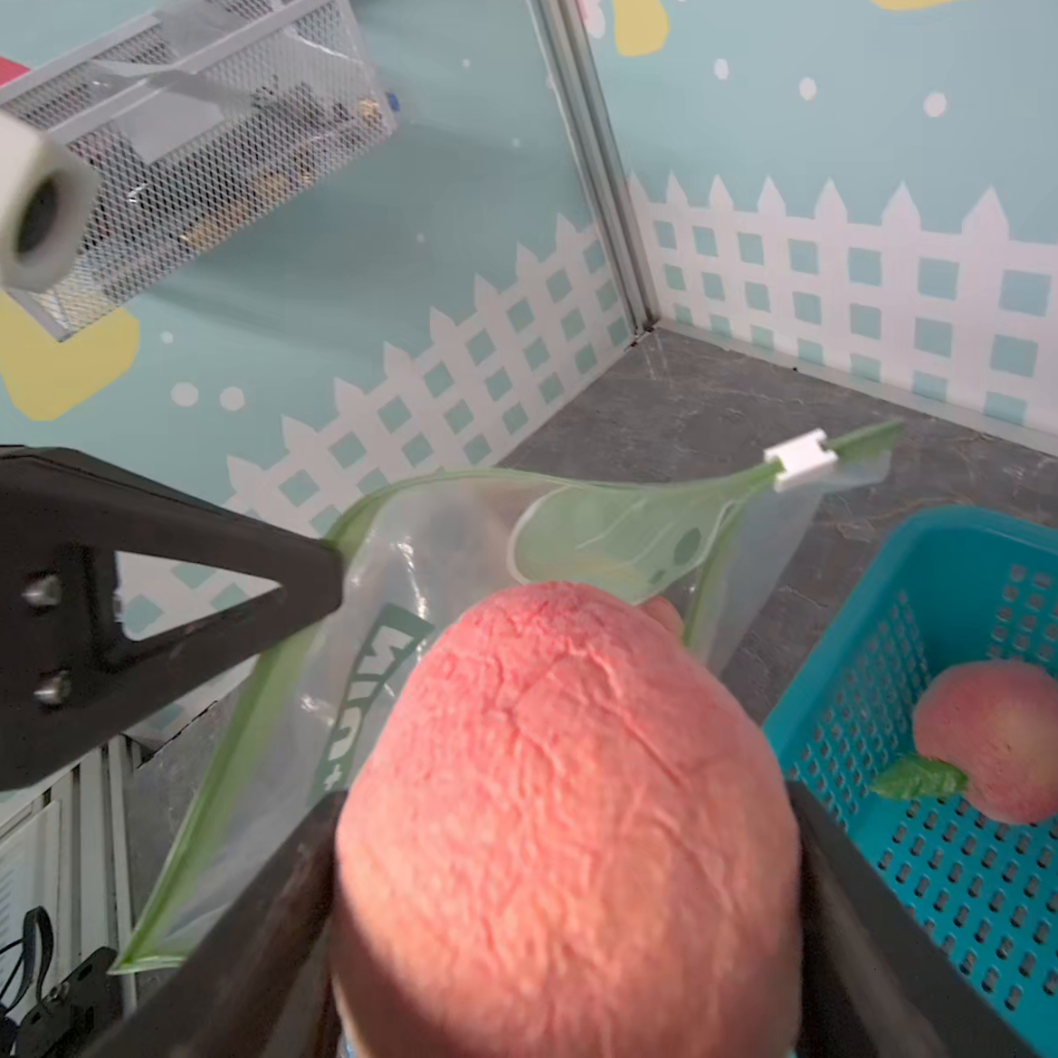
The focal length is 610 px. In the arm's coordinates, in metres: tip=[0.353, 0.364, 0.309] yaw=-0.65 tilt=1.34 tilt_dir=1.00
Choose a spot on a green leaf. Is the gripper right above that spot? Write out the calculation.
Green leaf: pixel (915, 776)
Spot straight below the gripper: (565, 844)
Offset right in the image ≈ 0.101 m
Offset up in the image ≈ 0.116 m
Image right, in the arm's axes = (cos(yaw), sin(yaw)) = (cos(-0.65), sin(-0.65)) = (0.796, -0.605)
Image up, in the arm's axes = (-sin(yaw), cos(yaw)) = (0.605, 0.796)
Move = offset right × image right + offset up × image up = 0.101 × (0.796, -0.605) + 0.116 × (0.605, 0.796) = (0.151, 0.031) m
Target = tip + move = (0.353, 0.364) + (0.151, 0.031) = (0.504, 0.395) m
Distance to move = √(0.151² + 0.031²) = 0.154 m
Lined up (within 0.02 m)? 0.154 ≥ 0.02, so no
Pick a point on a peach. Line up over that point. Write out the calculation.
Peach: pixel (1000, 720)
Spot straight below the gripper: (565, 844)
Offset right in the image ≈ 0.138 m
Offset up in the image ≈ 0.115 m
Image right, in the arm's axes = (cos(yaw), sin(yaw)) = (cos(-0.65), sin(-0.65)) = (0.796, -0.605)
Image up, in the arm's axes = (-sin(yaw), cos(yaw)) = (0.605, 0.796)
Move = offset right × image right + offset up × image up = 0.138 × (0.796, -0.605) + 0.115 × (0.605, 0.796) = (0.179, 0.008) m
Target = tip + move = (0.353, 0.364) + (0.179, 0.008) = (0.532, 0.372) m
Distance to move = √(0.179² + 0.008²) = 0.179 m
Lined up before the move (within 0.02 m)? 0.179 ≥ 0.02, so no
